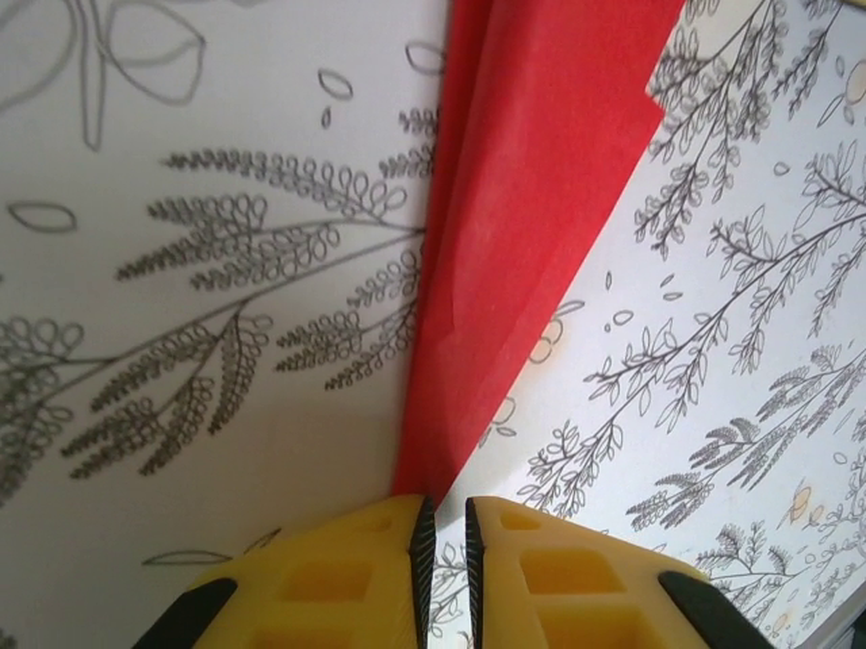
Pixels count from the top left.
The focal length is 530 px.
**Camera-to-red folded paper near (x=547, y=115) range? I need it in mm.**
78 mm.

